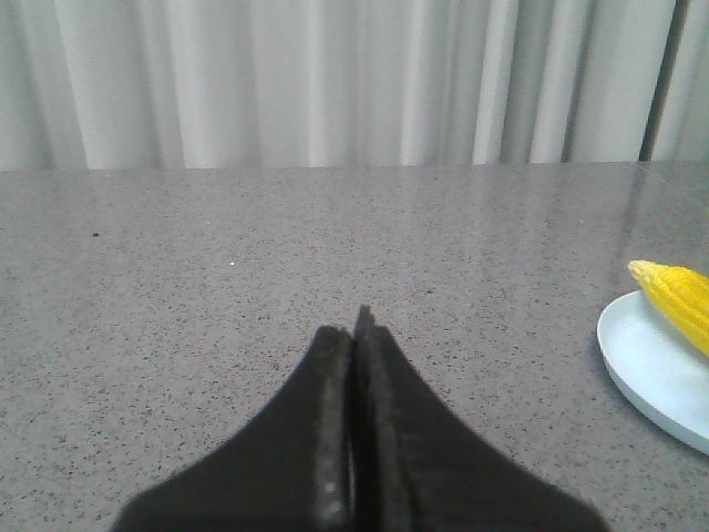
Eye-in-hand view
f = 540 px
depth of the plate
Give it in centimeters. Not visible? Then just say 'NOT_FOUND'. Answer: 38.3 cm
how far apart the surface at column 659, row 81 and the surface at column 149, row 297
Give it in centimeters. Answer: 72.0 cm
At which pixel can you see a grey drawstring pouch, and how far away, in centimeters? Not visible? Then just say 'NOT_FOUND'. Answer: NOT_FOUND
